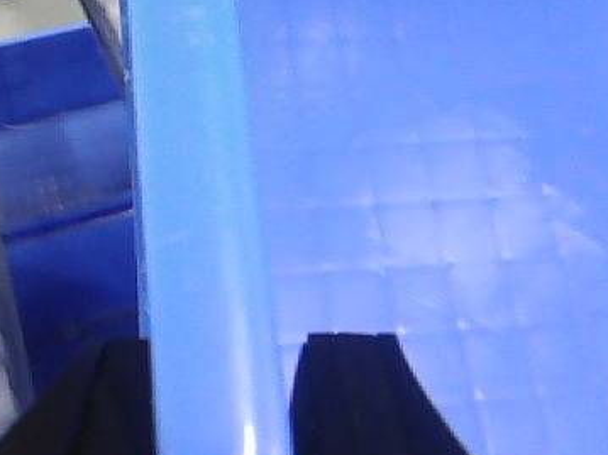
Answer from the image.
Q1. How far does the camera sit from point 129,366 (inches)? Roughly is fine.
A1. Around 4 inches

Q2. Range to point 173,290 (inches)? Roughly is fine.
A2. Around 4 inches

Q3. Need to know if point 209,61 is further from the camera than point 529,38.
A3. Nope

